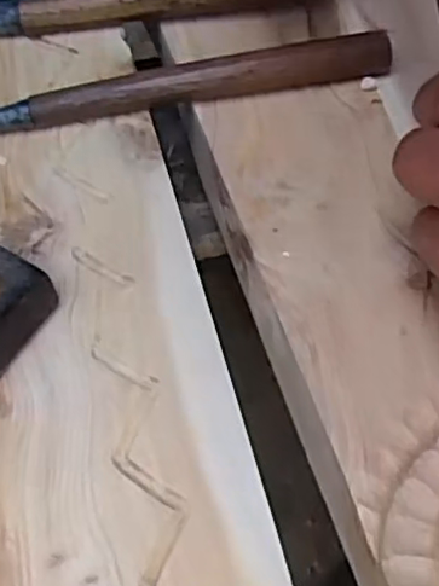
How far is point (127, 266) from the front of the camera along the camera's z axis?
0.997 feet

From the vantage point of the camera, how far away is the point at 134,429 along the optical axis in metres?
0.271

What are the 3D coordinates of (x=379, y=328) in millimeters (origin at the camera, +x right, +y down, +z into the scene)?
(58, 13, 283)

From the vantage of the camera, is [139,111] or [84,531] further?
[139,111]

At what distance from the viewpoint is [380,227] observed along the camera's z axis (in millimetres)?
308

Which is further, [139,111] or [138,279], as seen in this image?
[139,111]

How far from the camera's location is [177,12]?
36.3cm

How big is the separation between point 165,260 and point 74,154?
0.069 m

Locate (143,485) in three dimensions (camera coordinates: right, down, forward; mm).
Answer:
(-25, 64, 261)

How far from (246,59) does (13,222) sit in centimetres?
12.0

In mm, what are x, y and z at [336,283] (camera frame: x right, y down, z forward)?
(44, -4, 294)

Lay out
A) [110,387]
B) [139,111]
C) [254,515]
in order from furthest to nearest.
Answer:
[139,111] → [110,387] → [254,515]

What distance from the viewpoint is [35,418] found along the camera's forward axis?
274 mm

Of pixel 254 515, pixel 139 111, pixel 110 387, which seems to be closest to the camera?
pixel 254 515

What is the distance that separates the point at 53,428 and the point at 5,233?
88mm

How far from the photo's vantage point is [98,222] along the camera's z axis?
31.5cm

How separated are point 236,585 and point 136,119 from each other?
0.646ft

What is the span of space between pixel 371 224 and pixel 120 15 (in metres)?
0.159

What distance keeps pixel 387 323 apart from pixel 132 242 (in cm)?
10.3

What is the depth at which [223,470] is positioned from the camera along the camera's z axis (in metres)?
0.261

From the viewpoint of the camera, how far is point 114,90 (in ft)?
1.089

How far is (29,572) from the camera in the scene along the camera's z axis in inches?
9.76

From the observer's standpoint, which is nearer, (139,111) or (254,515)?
(254,515)
